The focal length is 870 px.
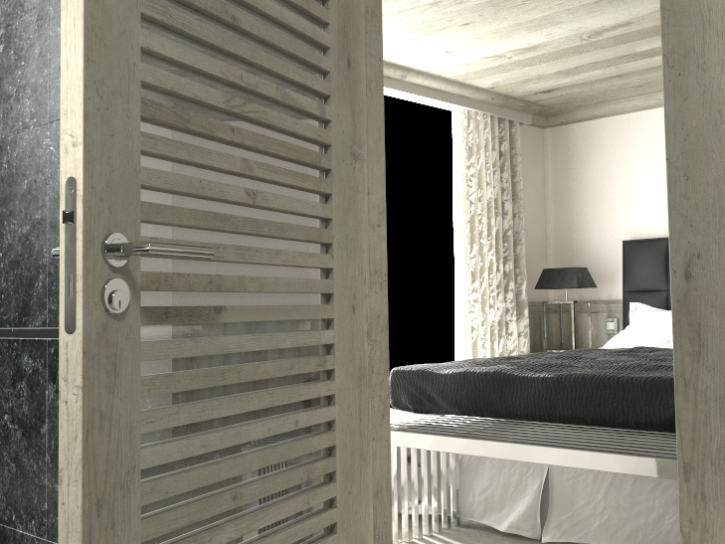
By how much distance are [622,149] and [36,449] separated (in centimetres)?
568

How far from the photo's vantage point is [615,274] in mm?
7076

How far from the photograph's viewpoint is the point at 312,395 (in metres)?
2.20

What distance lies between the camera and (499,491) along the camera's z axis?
423 cm

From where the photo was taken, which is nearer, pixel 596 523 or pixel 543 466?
pixel 596 523

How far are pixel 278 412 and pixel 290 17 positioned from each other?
3.16 ft

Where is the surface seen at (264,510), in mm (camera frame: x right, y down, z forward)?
(-217, 535, 2005)

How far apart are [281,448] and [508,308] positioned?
16.7 feet

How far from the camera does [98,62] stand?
1598 millimetres

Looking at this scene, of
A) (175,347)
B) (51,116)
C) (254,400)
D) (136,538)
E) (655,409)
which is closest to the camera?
(136,538)

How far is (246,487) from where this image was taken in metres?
1.94

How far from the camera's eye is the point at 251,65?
2.05 metres

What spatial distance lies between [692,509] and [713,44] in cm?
82

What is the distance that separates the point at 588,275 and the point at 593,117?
54.5 inches

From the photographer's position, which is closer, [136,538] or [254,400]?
[136,538]

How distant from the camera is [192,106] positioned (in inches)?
73.1

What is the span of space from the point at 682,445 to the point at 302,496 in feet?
3.23

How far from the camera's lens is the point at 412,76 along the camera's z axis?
240 inches

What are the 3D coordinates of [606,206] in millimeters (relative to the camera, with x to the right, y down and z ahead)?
(2055, -554, 7147)

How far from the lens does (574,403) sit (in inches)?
157

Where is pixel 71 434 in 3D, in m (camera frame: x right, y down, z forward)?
(-0.49, 0.27, 1.55)

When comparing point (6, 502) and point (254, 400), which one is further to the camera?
point (6, 502)

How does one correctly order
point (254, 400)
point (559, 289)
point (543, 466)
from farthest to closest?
1. point (559, 289)
2. point (543, 466)
3. point (254, 400)
